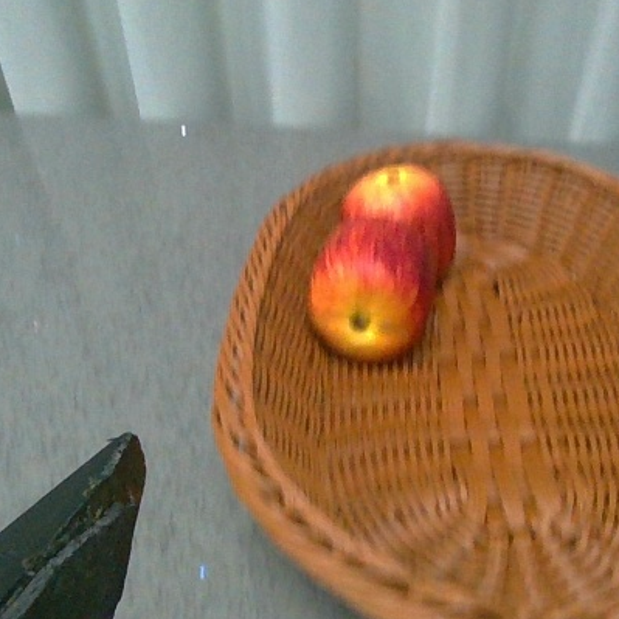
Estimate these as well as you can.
Relative to the camera, where is the apple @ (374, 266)? Axes are x right, y down, z forward; units are centimetres.
=> (1.7, -2.2, 29.5)
